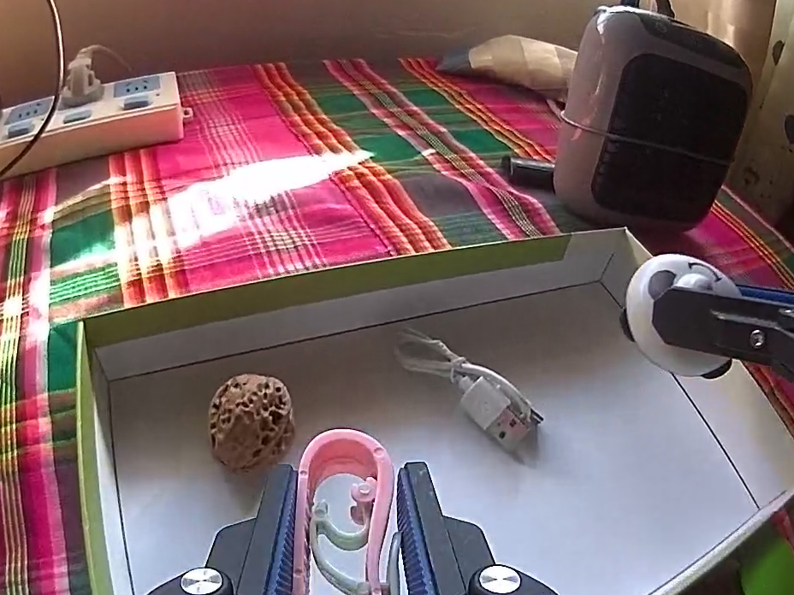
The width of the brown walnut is 0.027 m.
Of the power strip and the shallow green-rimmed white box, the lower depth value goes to the shallow green-rimmed white box.
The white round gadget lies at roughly 0.155 m from the camera.
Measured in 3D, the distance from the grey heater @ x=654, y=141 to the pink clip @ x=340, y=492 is 0.257 m.
